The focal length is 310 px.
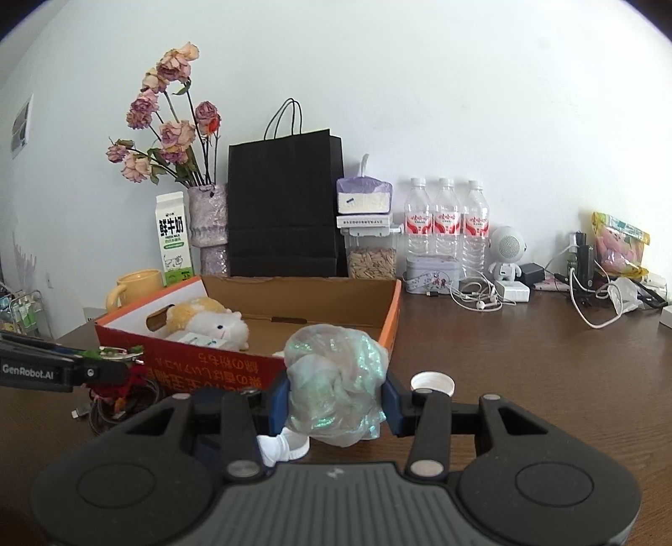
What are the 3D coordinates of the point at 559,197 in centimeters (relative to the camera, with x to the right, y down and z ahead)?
(52.4, -24.9, 56.9)

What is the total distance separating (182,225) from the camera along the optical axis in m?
0.66

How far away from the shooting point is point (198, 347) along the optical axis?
242 mm

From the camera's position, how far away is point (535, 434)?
6.6 cm

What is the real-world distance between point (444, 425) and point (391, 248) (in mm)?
553

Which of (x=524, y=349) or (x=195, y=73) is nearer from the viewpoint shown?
(x=524, y=349)

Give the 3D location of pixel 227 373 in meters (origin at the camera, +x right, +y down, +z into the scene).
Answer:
(-0.091, 0.058, 0.244)

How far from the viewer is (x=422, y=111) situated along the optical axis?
0.59 metres

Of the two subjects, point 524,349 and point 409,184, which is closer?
point 524,349

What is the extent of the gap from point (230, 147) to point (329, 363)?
66.8 centimetres

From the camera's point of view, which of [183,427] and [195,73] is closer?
[183,427]

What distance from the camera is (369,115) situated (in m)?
0.62

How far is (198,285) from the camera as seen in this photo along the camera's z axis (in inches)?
19.09

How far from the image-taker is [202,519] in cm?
4.0

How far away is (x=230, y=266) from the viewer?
70.3 centimetres

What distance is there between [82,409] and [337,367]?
0.30m

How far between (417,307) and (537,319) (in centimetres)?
21.0
